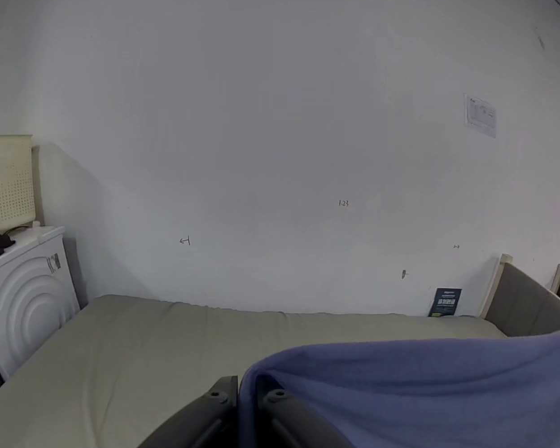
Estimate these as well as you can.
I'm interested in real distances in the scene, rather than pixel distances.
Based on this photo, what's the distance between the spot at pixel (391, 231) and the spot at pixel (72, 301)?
They're about 151.5 cm apart.
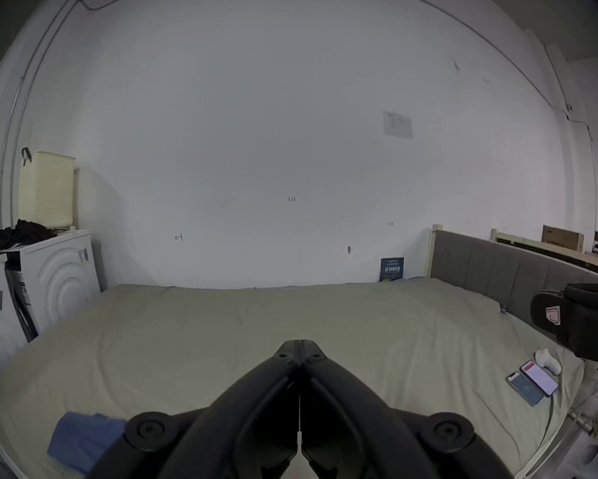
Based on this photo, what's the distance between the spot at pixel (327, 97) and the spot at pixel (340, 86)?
They're about 12.4 cm apart.
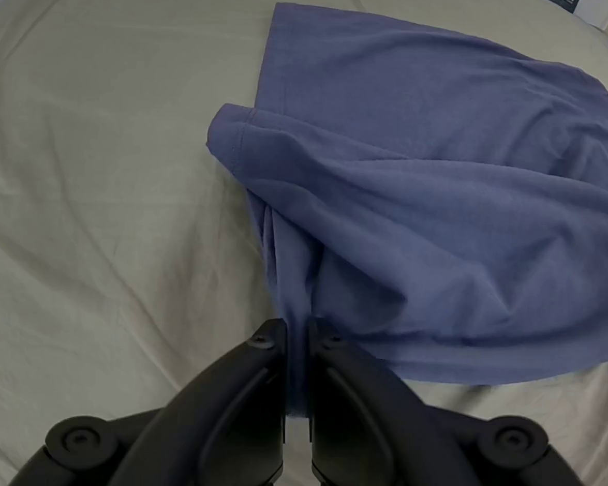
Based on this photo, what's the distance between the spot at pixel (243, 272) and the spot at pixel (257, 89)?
They're about 12.7 cm apart.
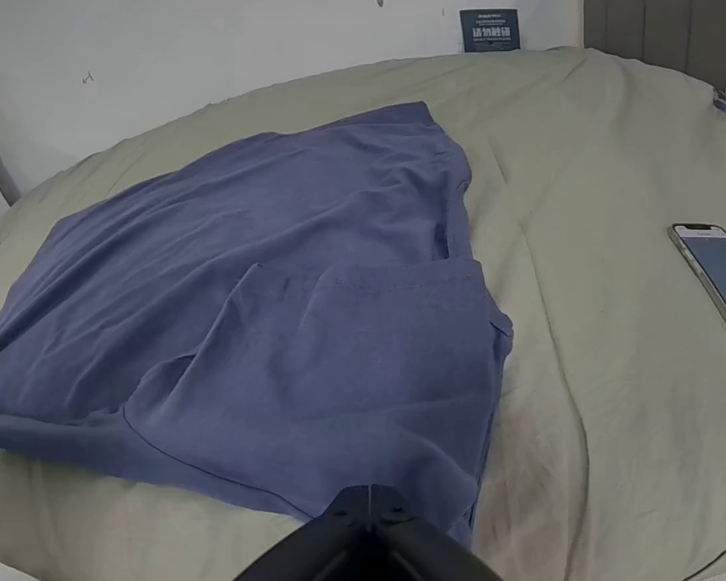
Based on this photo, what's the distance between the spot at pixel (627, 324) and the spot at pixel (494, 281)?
They're about 9.4 cm apart.
